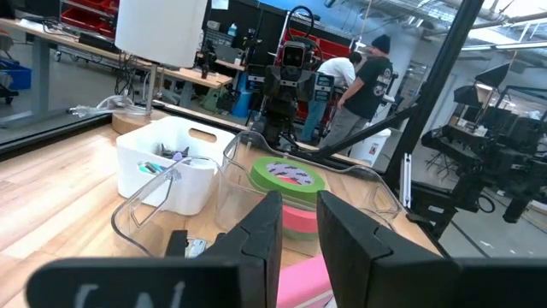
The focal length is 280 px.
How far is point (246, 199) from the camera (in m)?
0.379
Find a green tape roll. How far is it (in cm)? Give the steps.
Pixel: (279, 174)
Edges: (251, 168), (323, 189)
Apparent size = √((323 - 251)² + (189 - 168)²) = 75 px
Physical size ≈ 11.6 cm
Depth = focal length · physical size / apparent size = 280 · 11.6 / 75 = 43.3 cm
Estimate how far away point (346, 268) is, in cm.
7.4
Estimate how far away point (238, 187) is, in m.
0.375
